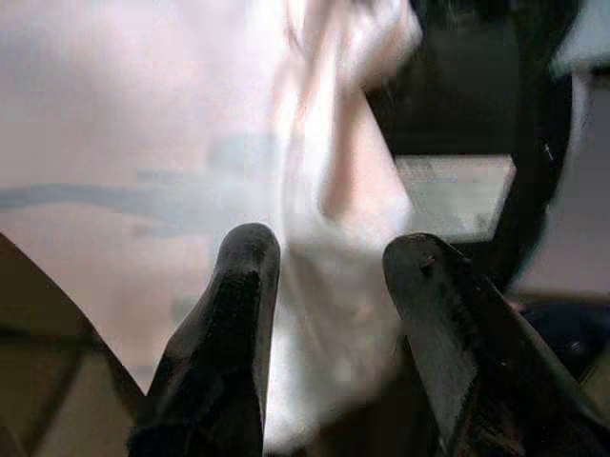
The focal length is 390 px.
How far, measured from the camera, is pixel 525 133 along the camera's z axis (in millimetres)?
203

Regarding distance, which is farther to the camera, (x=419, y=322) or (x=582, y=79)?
(x=582, y=79)

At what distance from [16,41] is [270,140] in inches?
3.93

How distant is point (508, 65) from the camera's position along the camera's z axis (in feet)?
0.610

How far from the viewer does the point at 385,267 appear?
0.108 meters

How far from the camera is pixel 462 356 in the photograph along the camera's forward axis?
0.208 ft

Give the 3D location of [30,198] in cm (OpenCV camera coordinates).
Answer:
(-12.3, -1.2, 17.2)

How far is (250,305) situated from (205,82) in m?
0.116

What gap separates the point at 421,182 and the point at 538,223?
91 millimetres

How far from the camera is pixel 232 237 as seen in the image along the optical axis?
3.69 inches

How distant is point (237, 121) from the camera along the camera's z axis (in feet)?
0.518

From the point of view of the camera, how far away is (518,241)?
0.237m

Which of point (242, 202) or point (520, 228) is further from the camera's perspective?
point (520, 228)

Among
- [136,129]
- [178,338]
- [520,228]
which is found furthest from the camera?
[520,228]

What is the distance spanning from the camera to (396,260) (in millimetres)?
97

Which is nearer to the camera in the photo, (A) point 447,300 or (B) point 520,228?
(A) point 447,300

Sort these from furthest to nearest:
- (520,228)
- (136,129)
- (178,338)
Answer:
(520,228) > (136,129) > (178,338)

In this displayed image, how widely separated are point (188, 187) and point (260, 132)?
0.135 ft

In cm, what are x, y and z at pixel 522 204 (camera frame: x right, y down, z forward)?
(12.7, -1.2, 22.4)

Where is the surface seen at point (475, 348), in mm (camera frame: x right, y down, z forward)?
(27, 20, 61)

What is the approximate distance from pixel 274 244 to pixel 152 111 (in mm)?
95

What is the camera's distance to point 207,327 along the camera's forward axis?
0.064 m

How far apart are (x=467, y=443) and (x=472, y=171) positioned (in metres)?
0.170
